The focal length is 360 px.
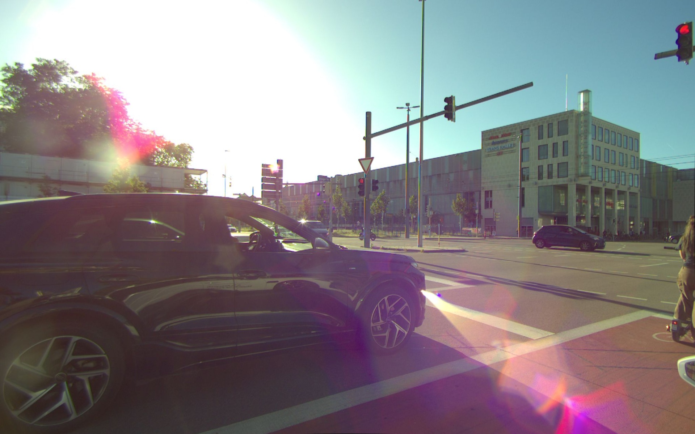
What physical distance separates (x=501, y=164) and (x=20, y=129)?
7753 centimetres

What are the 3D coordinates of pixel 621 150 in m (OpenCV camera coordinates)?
(53.72, -13.11, 70.56)

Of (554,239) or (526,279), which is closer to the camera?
(526,279)

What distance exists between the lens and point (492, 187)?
235 ft

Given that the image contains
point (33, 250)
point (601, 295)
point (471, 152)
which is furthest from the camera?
point (471, 152)

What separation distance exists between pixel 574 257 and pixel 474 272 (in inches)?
311

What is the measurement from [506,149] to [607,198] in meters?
20.5

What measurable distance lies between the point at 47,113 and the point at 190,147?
23128 millimetres

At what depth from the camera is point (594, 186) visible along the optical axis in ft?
227

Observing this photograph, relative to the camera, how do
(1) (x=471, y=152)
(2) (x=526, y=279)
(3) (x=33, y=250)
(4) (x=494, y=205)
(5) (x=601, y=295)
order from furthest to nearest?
1. (1) (x=471, y=152)
2. (4) (x=494, y=205)
3. (2) (x=526, y=279)
4. (5) (x=601, y=295)
5. (3) (x=33, y=250)

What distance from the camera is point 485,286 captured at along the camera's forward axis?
7922 mm

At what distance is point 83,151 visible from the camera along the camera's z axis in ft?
149

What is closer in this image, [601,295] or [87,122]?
[601,295]

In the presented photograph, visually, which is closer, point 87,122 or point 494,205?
point 87,122

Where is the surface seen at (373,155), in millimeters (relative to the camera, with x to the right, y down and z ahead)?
(1068, -2808, 16146)

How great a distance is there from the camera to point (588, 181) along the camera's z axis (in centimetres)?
6319

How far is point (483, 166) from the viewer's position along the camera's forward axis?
7339 centimetres

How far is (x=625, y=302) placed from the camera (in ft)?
21.6

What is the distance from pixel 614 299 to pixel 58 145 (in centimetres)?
5647

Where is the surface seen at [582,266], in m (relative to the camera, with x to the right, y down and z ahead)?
(7.67, 1.50, 11.76)

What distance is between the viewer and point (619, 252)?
18137 mm

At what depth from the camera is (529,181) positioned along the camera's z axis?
65.6m

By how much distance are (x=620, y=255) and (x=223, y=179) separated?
39.1m
